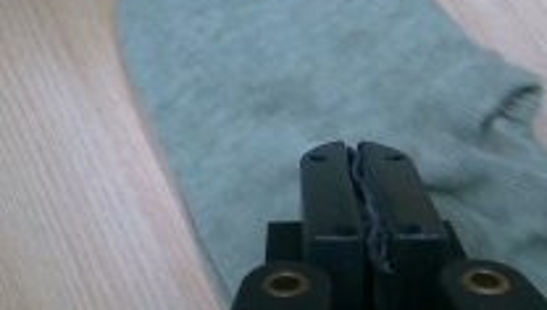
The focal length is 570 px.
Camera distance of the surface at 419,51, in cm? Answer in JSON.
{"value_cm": 13.0}
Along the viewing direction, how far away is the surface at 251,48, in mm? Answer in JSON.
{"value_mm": 136}
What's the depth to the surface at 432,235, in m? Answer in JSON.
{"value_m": 0.068}
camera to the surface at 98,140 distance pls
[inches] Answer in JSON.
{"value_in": 6.0}
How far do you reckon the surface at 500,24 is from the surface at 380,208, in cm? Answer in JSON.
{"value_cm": 8.7}
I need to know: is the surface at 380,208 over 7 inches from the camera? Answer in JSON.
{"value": false}
